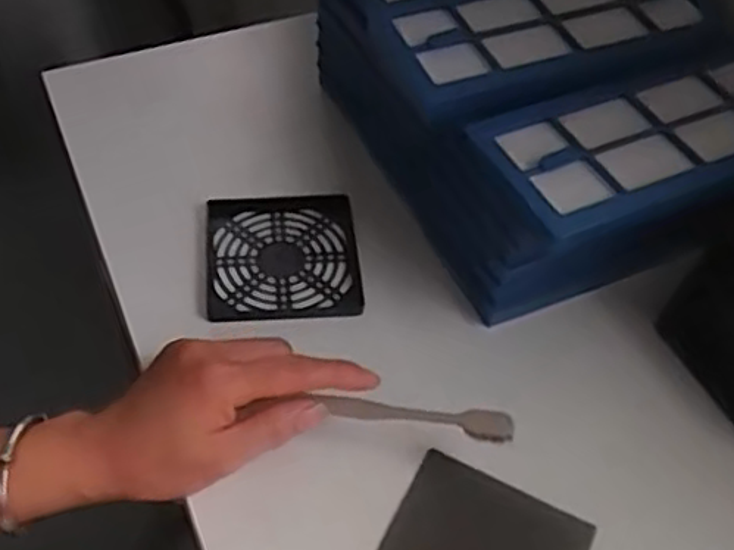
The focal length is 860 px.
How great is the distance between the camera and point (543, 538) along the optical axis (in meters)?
0.450

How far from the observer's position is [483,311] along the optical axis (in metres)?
0.530

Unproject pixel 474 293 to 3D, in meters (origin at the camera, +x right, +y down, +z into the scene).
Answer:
(0.065, 0.011, 0.535)

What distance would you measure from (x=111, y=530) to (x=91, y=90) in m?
0.346

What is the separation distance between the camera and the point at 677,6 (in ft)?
1.863

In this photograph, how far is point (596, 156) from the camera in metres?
0.479

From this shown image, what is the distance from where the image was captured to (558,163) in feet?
1.558

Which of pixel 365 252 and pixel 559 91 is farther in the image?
pixel 365 252

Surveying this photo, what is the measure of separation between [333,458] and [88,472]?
129 mm

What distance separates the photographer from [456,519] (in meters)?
0.455

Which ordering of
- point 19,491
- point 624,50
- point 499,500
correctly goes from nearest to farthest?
point 19,491 < point 499,500 < point 624,50

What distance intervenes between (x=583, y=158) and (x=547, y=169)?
2.1 centimetres

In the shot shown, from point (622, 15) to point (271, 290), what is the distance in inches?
10.83

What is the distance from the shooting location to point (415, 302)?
1.779ft

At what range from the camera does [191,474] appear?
1.410 ft

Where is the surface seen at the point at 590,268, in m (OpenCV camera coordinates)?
(0.136, -0.004, 0.544)

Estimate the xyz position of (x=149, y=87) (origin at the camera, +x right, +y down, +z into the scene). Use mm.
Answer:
(-181, -156, 699)

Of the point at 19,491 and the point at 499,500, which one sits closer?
the point at 19,491

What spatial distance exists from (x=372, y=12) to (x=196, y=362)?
24.3 cm

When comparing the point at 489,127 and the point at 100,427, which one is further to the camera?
the point at 489,127

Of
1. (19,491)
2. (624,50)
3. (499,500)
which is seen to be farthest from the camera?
(624,50)

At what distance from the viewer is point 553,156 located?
1.548 ft

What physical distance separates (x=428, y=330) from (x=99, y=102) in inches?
13.70
